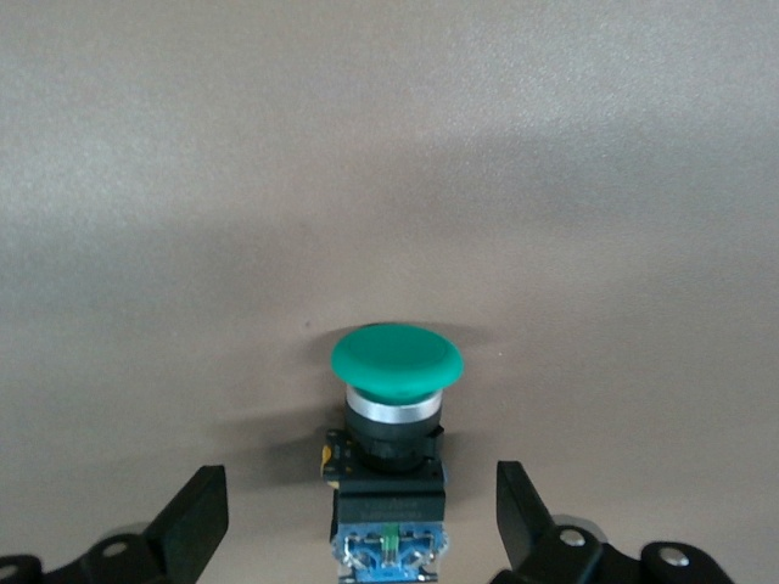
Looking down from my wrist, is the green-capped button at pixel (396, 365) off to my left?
no
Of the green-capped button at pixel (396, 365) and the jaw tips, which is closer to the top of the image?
the green-capped button at pixel (396, 365)
